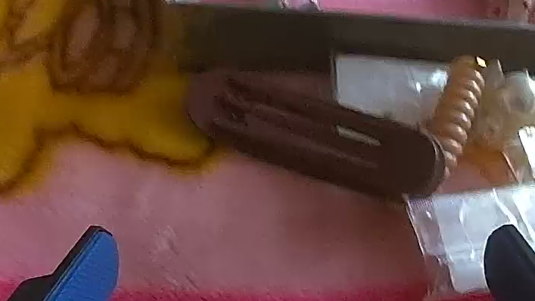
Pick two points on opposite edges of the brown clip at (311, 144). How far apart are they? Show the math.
Physical size ≈ 3.2 cm
Edge pixels: (302, 173), (327, 101)
Apparent size = √((327 − 302)² + (173 − 101)²) = 76 px
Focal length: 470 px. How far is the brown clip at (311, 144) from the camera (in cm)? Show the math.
Distance = focal length × physical size ÷ apparent size = 470 × 3.2 ÷ 76 = 19.8 cm
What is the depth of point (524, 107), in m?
0.199
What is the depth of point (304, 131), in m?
0.193
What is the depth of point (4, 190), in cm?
16.3
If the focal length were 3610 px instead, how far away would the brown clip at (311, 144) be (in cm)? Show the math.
Distance = focal length × physical size ÷ apparent size = 3610 × 3.2 ÷ 76 = 152.0 cm
